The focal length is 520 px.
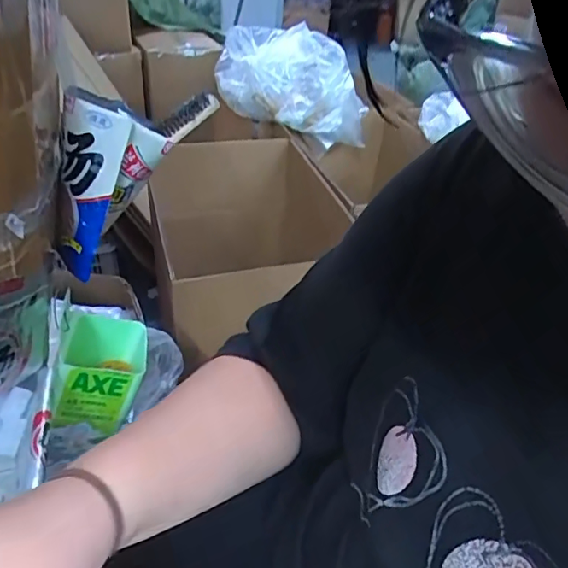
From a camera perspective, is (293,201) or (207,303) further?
(293,201)

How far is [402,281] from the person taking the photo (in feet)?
1.024

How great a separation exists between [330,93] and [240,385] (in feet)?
3.994

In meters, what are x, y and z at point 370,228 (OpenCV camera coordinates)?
(0.057, -0.037, 0.344)

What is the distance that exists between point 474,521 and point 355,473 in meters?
0.094

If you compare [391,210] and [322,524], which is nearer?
[391,210]

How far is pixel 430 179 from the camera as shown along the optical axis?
0.979ft

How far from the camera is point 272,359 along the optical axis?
392 mm

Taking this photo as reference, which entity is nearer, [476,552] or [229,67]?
[476,552]

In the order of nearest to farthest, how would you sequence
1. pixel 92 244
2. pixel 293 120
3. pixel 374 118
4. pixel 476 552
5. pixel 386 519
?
pixel 476 552, pixel 386 519, pixel 92 244, pixel 293 120, pixel 374 118

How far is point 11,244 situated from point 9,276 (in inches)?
1.06

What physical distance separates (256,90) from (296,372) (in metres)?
1.222

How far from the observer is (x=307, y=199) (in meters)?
1.526

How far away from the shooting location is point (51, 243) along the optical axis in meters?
0.503

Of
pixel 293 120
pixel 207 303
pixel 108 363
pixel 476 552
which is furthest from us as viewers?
pixel 293 120

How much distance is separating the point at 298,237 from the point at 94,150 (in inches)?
43.99

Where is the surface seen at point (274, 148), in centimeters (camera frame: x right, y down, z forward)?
(-2.5, -36.0, 138.3)

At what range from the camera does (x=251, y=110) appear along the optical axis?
4.667ft

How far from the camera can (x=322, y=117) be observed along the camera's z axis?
1.455 metres

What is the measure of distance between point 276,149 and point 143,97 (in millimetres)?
1357

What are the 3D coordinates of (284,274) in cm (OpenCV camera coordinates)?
(0.2, -1.6, 87.5)

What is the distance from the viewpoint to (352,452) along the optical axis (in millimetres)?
349

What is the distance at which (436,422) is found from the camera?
28.5 centimetres
